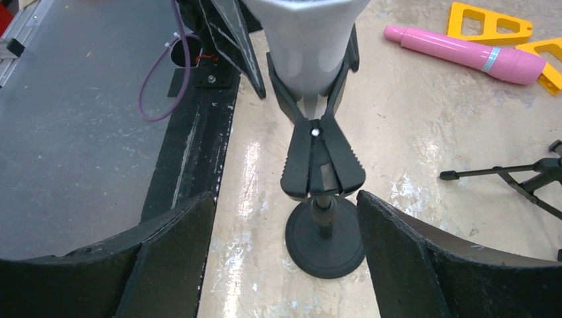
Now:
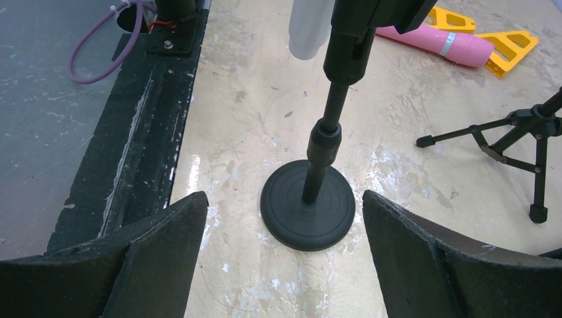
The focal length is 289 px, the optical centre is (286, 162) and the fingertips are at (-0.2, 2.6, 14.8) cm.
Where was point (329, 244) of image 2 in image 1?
[342, 274]
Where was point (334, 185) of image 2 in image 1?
[350, 220]
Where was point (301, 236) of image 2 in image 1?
[318, 266]
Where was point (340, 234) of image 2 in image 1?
[353, 266]
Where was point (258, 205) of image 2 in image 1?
[283, 234]
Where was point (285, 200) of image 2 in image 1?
[306, 231]
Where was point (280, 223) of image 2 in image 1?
[301, 252]
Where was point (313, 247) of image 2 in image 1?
[329, 276]
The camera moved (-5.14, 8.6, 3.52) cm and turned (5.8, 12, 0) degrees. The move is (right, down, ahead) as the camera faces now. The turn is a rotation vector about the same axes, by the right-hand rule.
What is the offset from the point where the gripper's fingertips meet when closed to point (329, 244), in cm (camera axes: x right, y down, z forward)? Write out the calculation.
In image 1: (342, 274)
Lens distortion: small
Without the rotation = (342, 274) rotated by (-5.8, -12, 0) degrees = (282, 307)
Parallax in y = 307 - 244 = 63 px
Pixels from centre = 307 - 162 = 145 px
Depth = (focal length * move down - pixels from centre * move ahead) / parallax = (289 * 8.6 - 145 * 3.52) / 63 = (2485.4 - 510.4) / 63 = 1975 / 63 = 31.3 cm
Right of the camera = (x - centre x) * depth / focal length = (329 - 286) * 31.3 / 289 = 4.7 cm
Down from the camera = (y - centre y) * depth / focal length = (244 - 162) * 31.3 / 289 = 8.9 cm
Offset = (right, down, depth) - fingertips = (4.7, 8.9, 31.3) - (-0.2, 2.6, 14.8) = (4.9, 6.3, 16.5) cm
Would the fingertips close on that exact spot? no
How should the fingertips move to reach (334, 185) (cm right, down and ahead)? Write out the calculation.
In image 1: (350, 220)
Lens distortion: small
Without the rotation = (350, 220) rotated by (-5.8, -12, 0) degrees = (289, 249)
Parallax in y = 249 - 185 = 64 px
Pixels from centre = 249 - 162 = 87 px
Depth = (focal length * move down - pixels from centre * move ahead) / parallax = (289 * 8.6 - 87 * 3.52) / 64 = (2485.4 - 306.24) / 64 = 2179.16 / 64 = 34.0 cm
Right of the camera = (x - centre x) * depth / focal length = (334 - 286) * 34.0 / 289 = 5.6 cm
Down from the camera = (y - centre y) * depth / focal length = (185 - 162) * 34.0 / 289 = 2.7 cm
Offset = (right, down, depth) - fingertips = (5.6, 2.7, 34.0) - (-0.2, 2.6, 14.8) = (5.8, 0.1, 19.2) cm
Would the fingertips close on that exact spot? no
